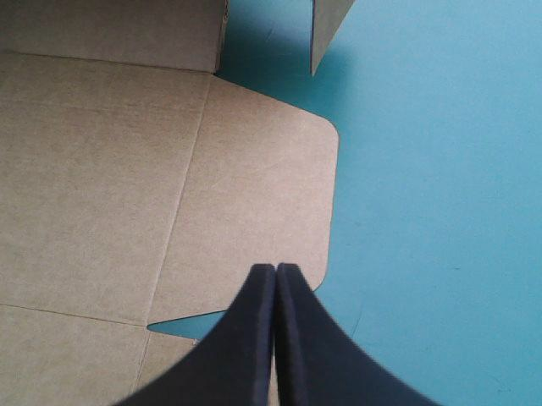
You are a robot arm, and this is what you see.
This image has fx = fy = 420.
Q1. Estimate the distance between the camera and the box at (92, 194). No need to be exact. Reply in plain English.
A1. The depth is 0.27 meters.

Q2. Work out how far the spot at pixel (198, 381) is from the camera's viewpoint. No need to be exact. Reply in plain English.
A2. Approximately 0.07 meters.

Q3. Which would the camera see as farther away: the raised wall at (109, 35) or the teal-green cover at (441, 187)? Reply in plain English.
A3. The raised wall is deeper.

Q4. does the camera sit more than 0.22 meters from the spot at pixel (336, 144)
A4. Yes

